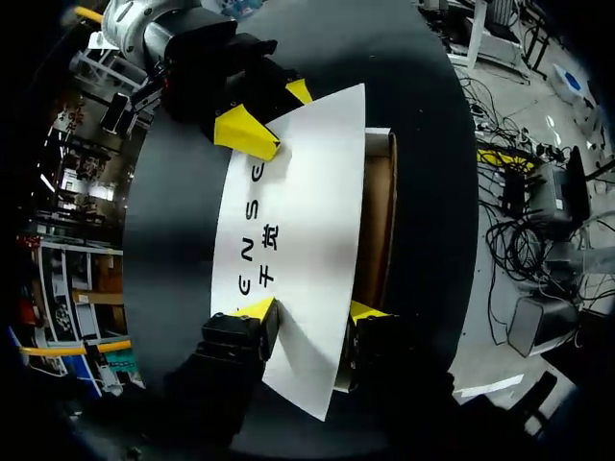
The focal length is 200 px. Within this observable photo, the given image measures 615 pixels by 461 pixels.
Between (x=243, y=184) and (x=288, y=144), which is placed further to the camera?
(x=243, y=184)

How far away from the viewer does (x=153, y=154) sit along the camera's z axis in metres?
0.340

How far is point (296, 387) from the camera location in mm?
92

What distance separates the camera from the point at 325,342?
83mm

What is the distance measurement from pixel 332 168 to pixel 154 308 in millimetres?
400

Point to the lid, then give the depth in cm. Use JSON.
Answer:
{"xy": [297, 210], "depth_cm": 10.1}

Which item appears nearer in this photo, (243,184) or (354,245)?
(354,245)

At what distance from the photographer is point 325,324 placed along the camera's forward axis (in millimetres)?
84

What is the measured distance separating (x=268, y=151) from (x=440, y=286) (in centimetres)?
16.0

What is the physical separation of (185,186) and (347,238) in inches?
10.73

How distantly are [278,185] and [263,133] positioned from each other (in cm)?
3.3

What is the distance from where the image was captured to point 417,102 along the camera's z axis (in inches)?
6.07

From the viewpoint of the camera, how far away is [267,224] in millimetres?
114

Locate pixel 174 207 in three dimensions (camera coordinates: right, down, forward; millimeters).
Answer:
(-210, -28, 265)

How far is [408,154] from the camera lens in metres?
0.155

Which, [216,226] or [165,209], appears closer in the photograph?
[216,226]

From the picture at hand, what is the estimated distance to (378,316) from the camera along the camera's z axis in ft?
0.276

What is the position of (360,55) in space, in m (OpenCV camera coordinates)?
(0.064, -0.213, 0.181)
